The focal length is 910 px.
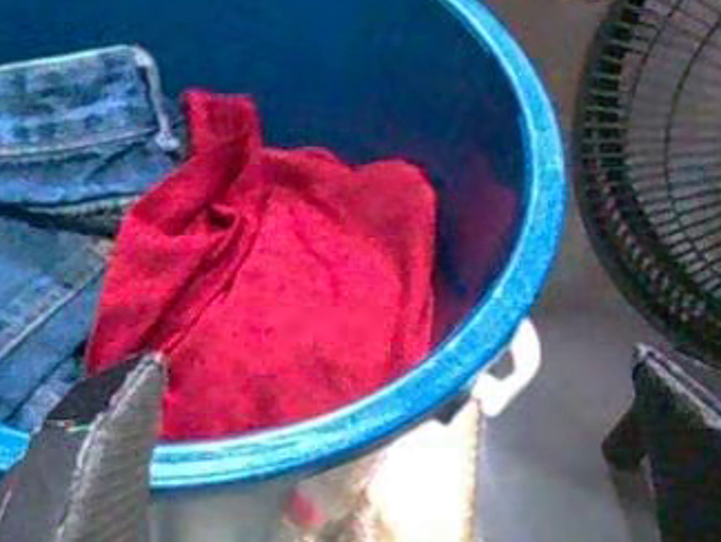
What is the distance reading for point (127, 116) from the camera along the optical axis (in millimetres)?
444

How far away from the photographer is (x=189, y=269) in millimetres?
448

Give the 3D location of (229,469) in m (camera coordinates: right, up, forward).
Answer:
(-0.035, -0.053, 0.242)

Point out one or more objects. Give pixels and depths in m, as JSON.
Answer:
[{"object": "red garment", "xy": [273, 274], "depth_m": 0.457}]

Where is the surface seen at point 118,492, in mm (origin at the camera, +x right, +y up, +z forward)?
(-25, -23, 92)

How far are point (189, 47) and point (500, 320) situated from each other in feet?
0.895

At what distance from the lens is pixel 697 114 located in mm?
505

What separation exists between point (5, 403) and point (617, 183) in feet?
1.152

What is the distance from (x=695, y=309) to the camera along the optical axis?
578mm

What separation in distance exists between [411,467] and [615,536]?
318mm

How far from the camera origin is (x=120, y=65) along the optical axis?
44.5cm

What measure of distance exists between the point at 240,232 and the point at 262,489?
0.231 m

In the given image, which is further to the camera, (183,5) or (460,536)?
(460,536)

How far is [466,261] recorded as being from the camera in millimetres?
419

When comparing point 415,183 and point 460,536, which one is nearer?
point 415,183

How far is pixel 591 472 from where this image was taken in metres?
0.860

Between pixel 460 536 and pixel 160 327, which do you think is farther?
pixel 460 536

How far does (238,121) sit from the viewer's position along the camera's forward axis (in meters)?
0.498
